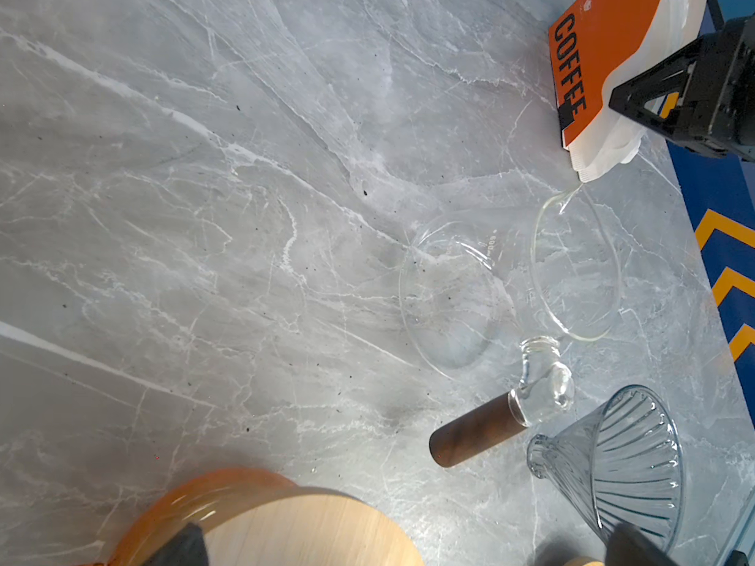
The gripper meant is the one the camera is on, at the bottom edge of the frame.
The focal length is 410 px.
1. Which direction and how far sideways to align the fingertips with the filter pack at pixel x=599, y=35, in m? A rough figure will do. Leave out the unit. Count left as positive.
-0.18
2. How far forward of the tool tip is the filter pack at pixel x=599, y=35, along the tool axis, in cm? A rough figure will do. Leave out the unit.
38
